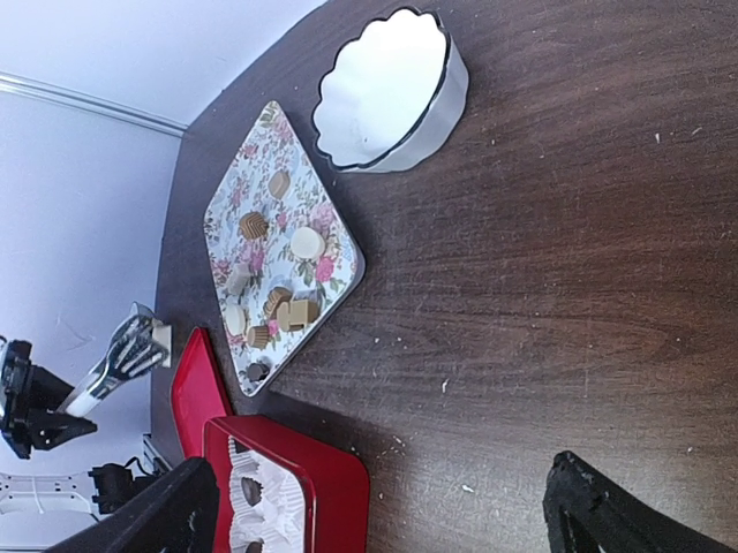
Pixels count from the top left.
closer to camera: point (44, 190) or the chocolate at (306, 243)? chocolate at (306, 243)
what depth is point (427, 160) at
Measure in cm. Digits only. 27.8
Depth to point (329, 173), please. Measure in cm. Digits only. 35.8
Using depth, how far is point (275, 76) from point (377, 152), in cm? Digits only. 29.7
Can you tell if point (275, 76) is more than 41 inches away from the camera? no
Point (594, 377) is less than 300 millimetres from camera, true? yes
